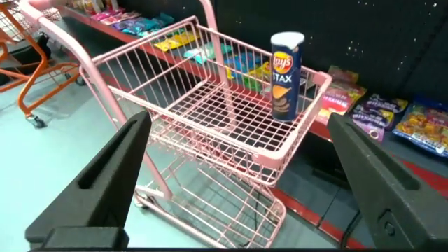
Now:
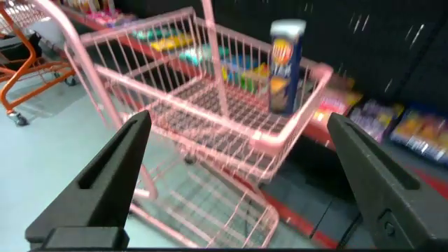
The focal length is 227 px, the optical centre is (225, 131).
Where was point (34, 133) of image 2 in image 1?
[51, 135]
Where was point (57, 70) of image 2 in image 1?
[67, 71]
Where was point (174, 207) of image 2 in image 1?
[186, 202]
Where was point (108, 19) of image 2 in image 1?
[112, 20]
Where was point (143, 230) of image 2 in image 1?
[160, 224]
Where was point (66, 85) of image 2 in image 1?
[77, 85]
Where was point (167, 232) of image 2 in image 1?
[182, 225]
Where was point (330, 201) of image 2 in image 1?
[336, 192]
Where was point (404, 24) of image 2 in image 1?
[408, 18]
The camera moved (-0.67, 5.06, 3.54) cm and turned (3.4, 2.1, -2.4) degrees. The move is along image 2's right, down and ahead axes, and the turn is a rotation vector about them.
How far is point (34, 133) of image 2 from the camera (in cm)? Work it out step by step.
Match in image 1: (51, 135)
Lens distortion: small
Corrected for the turn = (51, 135) rotated by (-3.4, -2.1, 2.4) degrees = (37, 141)
Parallax in y = 141 − 133 = 8 px, too small to triangulate
Depth ≈ 145.4 cm
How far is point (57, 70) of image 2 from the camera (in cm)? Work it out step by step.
Match in image 1: (67, 71)
Lens distortion: small
Corrected for the turn = (67, 71) rotated by (-3.4, -2.1, 2.4) degrees = (59, 77)
Parallax in y = 77 − 70 = 7 px, too small to triangulate
Depth ≈ 195.6 cm
